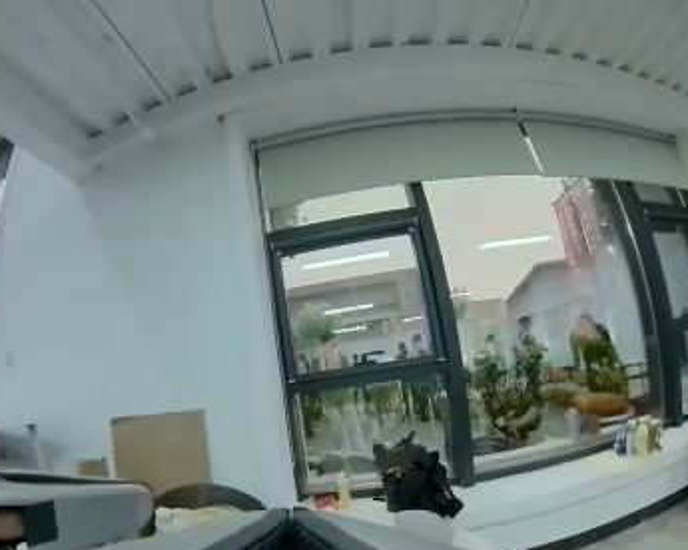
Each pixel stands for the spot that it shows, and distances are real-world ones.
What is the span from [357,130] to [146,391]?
6.414 ft

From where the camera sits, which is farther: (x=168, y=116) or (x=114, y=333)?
(x=168, y=116)

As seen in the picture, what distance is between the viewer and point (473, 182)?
1.908 meters

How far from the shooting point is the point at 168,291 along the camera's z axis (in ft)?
4.599

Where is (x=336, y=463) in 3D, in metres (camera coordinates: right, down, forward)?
(-0.017, 1.031, 1.449)

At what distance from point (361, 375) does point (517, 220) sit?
53.56 inches

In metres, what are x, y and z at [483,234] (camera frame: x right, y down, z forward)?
(0.825, -0.265, 1.808)

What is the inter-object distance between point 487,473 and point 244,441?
130.7 centimetres

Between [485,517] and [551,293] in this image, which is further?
[551,293]

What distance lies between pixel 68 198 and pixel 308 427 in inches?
90.11

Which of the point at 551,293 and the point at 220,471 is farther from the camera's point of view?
the point at 551,293

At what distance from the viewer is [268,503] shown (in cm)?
105.5

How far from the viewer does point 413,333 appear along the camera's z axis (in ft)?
5.339

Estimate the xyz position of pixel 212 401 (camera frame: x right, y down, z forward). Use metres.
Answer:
(-0.611, 0.572, 1.220)

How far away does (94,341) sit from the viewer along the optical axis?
1327 mm

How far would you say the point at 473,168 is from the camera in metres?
1.817

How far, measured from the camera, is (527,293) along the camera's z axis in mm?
1723

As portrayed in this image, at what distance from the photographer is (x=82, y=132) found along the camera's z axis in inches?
62.93

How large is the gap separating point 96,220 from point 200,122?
0.891 metres

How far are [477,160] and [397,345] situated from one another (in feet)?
4.001

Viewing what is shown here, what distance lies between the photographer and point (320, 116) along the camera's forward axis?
1.888 meters
